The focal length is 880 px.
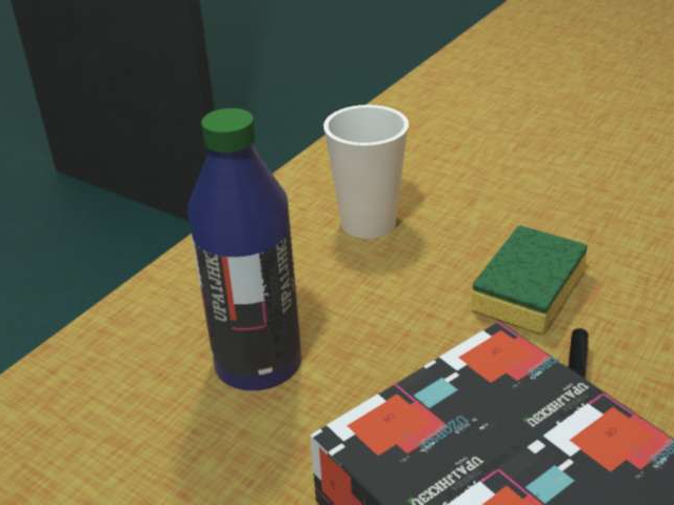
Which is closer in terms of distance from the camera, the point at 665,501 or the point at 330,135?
the point at 665,501

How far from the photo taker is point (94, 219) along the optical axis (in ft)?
6.977

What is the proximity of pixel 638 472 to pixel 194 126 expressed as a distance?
5.170ft

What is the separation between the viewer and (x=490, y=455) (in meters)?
0.468

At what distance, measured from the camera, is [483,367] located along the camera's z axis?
52.3 centimetres

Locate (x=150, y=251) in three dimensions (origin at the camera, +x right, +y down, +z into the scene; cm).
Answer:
(-42.8, -0.1, 200.7)

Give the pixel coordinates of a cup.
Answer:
(367, 166)

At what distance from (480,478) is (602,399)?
3.68 inches

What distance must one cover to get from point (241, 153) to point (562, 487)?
0.256 metres

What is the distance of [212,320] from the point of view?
1.882 ft

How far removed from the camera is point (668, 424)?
1.830 feet

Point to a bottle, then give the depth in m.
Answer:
[244,258], 0.532 m

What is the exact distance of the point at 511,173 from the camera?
0.814m

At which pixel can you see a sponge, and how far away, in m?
(529, 278), 0.643 m

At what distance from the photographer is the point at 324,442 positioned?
1.576 ft

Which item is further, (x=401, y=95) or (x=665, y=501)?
(x=401, y=95)

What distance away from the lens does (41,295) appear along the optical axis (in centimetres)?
189.3

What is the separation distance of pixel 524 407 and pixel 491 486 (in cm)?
6.1

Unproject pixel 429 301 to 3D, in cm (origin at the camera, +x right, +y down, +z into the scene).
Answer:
(7.0, 3.7, 66.7)

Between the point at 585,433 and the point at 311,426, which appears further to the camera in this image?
the point at 311,426
